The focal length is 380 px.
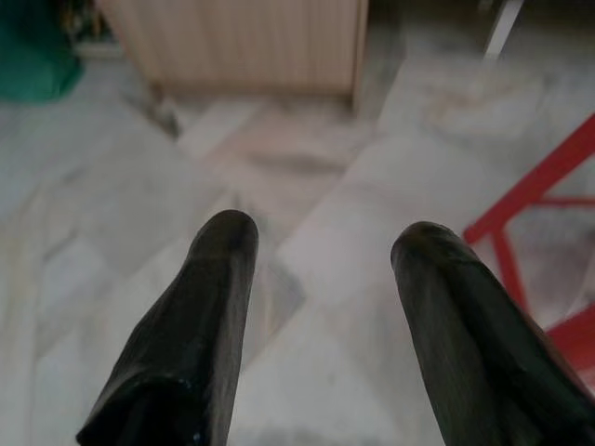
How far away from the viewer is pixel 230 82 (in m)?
0.954

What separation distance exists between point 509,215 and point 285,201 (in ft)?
1.512

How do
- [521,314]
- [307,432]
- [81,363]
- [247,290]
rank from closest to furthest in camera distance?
[521,314] → [247,290] → [307,432] → [81,363]

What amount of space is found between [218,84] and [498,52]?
2.582 feet

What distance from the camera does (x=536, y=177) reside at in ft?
1.885

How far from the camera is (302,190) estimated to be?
0.891m

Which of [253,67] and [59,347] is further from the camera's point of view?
[253,67]

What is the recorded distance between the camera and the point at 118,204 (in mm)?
903

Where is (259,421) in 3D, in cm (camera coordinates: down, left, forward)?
(34.7, 6.8, 66.1)

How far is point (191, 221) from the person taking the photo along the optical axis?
869mm

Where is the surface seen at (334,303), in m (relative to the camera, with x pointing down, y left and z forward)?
(0.159, -0.072, 0.760)

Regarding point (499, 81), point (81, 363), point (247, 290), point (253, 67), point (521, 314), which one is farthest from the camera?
point (499, 81)

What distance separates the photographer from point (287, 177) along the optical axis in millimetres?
911

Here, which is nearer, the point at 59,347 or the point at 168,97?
the point at 59,347

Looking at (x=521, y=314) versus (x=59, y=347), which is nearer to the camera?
(x=521, y=314)

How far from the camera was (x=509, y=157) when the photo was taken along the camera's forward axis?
89.7 centimetres

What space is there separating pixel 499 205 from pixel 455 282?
72.4 centimetres

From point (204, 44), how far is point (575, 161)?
2.530 feet

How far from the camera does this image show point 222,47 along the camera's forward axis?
87.1cm

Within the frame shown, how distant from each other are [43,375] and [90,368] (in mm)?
92

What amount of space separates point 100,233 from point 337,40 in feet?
2.268

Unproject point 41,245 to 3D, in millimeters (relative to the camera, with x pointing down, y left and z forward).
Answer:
(49, 596, 870)

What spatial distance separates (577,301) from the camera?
765mm
